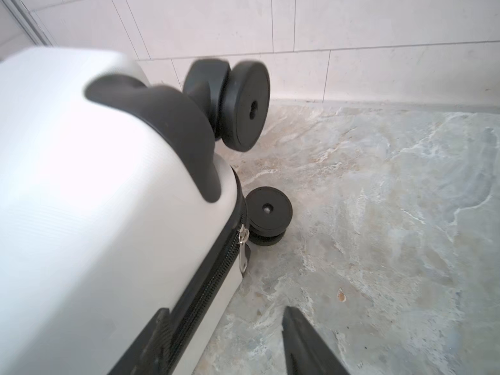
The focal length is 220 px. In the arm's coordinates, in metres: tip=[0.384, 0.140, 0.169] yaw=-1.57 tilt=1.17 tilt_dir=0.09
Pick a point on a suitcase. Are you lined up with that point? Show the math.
Suitcase: pixel (88, 226)
Where the gripper would land, going straight down: (263, 353)
Error right in the image ≈ -0.050 m
Error up in the image ≈ 0.024 m
Image right, in the arm's axes = (cos(yaw), sin(yaw)) = (cos(-1.57), sin(-1.57)) = (0.001, -1.000)
Image up, in the arm's axes = (-sin(yaw), cos(yaw)) = (1.000, 0.001)
Move = error right × image right + error up × image up = -0.050 × (0.001, -1.000) + 0.024 × (1.000, 0.001) = (0.024, 0.050) m
Target = tip + move = (0.384, 0.140) + (0.024, 0.050) = (0.408, 0.190) m
Distance to move = √(0.024² + 0.050²) = 0.055 m
Lined up (within 0.02 m)? 0.055 ≥ 0.02, so no
